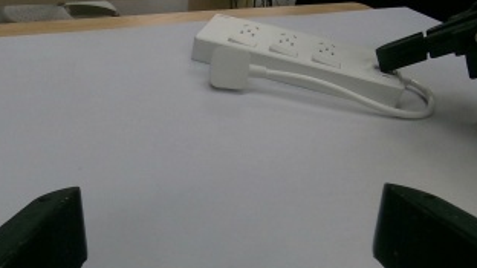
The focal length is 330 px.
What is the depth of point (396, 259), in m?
0.088
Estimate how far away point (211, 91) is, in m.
0.321
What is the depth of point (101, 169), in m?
0.231
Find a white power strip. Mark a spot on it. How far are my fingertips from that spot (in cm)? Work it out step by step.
Where the fingertips would meet: at (222, 202), depth ≈ 11.4 cm
White power strip: at (312, 62), depth ≈ 33.2 cm
Ahead = object depth - fingertip depth = 33.2 - 11.4 = 21.8 cm
Right of the fingertips ≈ 10.9 cm
Down from the fingertips ≈ -12.7 cm
Straight-line distance = √(ahead² + right² + down²) = √(21.8² + 10.9² + (-12.7)²) = 27.5 cm
